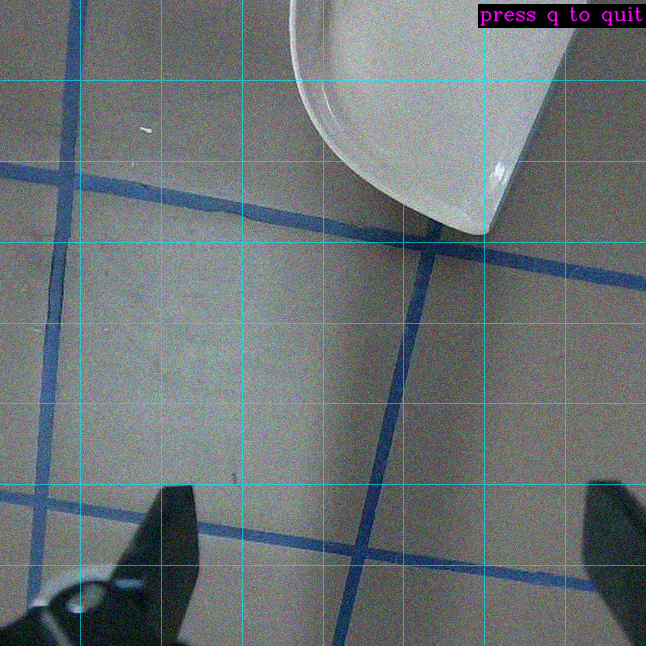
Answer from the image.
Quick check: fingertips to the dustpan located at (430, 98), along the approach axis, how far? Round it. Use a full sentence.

The along-axis distance from the fingertips to the dustpan located at (430, 98) works out to 27 centimetres.

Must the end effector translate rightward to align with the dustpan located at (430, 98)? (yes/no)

Yes

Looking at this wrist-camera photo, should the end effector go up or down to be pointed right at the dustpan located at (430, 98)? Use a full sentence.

To point right at the dustpan located at (430, 98), the image-frame shift for the gripper is up.

